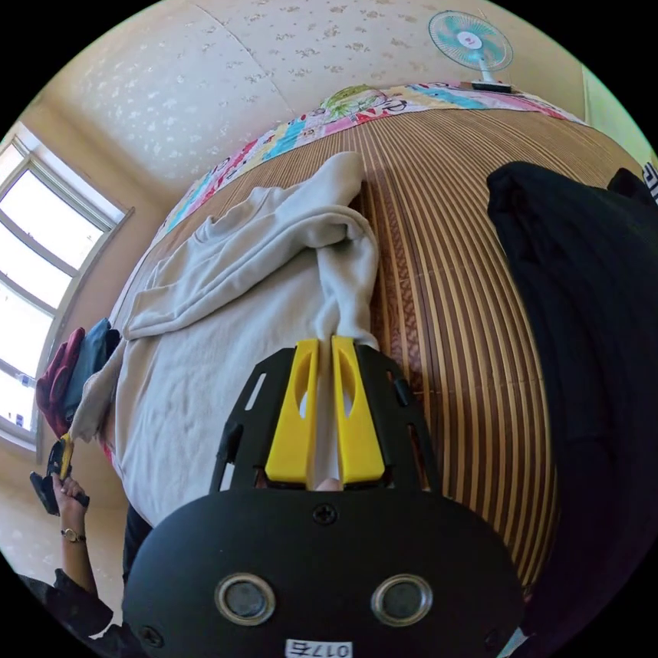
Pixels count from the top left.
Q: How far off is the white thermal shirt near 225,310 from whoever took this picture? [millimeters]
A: 242
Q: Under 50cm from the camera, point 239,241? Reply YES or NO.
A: YES
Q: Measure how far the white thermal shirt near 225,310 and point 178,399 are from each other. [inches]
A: 4.8
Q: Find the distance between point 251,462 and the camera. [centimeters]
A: 5.8
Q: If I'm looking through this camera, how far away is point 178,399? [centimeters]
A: 20.9
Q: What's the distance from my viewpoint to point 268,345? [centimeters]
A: 18.9
